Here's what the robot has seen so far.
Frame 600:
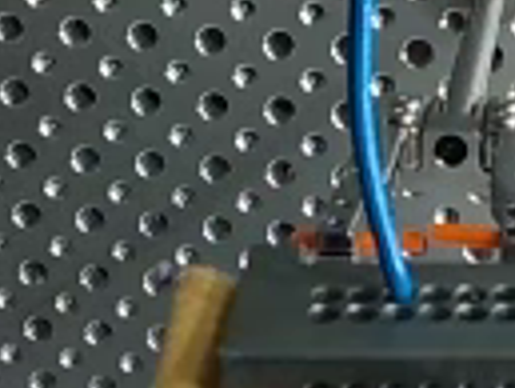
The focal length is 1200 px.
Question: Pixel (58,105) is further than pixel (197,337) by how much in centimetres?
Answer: ~24.4 centimeters

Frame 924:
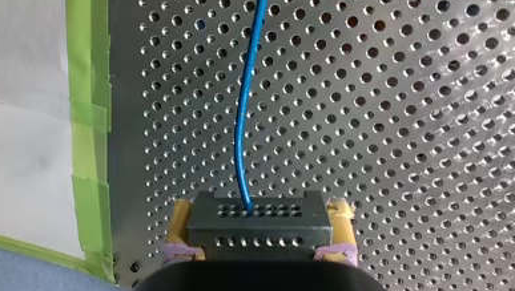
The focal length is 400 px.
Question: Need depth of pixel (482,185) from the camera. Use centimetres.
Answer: ~34.1 centimeters

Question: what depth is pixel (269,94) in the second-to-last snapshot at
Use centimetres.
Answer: ~35.1 centimeters

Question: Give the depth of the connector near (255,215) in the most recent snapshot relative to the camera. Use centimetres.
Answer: ~11.7 centimeters

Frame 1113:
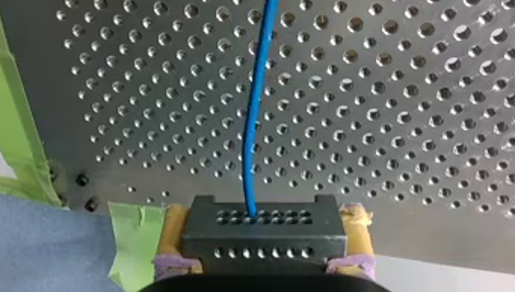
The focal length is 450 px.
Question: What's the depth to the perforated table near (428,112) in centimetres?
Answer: ~29.6 centimeters

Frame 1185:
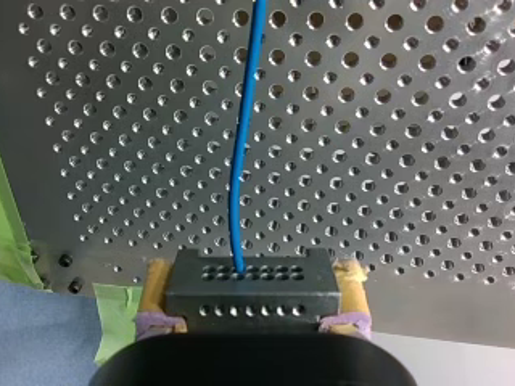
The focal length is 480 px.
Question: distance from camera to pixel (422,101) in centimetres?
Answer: ~27.8 centimeters

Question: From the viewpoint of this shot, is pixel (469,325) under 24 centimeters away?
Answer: No

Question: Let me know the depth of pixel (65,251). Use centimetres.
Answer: ~39.0 centimeters

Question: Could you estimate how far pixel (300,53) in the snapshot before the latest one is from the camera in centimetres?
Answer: ~28.8 centimeters

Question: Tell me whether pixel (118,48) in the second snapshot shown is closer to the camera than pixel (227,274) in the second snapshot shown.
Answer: No

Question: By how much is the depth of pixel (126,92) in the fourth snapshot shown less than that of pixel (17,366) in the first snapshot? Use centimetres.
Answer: 11.1 centimeters

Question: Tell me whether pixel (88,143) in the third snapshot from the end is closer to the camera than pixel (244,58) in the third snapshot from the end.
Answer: No

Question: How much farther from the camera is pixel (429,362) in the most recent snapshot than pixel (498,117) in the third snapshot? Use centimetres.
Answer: 11.5 centimeters

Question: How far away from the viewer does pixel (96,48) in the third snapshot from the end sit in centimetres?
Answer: ~36.4 centimeters

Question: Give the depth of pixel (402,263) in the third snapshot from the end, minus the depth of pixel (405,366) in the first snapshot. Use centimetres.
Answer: 28.3 centimeters

